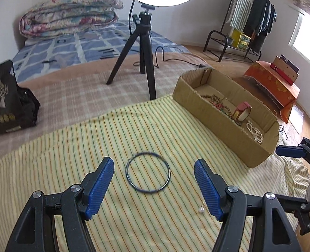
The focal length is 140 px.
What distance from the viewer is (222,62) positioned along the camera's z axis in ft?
5.463

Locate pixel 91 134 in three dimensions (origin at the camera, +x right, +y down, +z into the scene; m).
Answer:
(-0.113, 0.016, 0.235)

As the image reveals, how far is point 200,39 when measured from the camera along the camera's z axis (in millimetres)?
1845

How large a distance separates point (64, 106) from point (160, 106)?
0.219 m

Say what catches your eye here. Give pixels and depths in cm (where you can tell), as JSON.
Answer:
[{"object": "black tripod", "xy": [143, 54]}, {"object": "small pearl earring", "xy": [201, 210], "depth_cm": 18.0}, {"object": "thin black bangle", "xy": [148, 190]}]

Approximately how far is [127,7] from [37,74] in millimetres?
1315

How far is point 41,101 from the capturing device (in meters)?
0.262

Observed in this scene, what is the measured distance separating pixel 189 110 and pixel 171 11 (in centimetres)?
169.9

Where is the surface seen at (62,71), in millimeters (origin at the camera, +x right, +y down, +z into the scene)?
(-287, -170, 353)

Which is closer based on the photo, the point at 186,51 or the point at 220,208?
the point at 220,208

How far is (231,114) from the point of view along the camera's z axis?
1.115 feet

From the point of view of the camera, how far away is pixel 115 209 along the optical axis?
166 mm

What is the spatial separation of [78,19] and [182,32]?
1.458 metres

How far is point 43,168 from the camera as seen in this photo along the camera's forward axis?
0.171 meters

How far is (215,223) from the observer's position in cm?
17.0

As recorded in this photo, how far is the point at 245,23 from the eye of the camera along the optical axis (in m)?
1.374

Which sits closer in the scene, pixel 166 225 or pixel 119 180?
pixel 166 225

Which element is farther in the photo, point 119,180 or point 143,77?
point 143,77
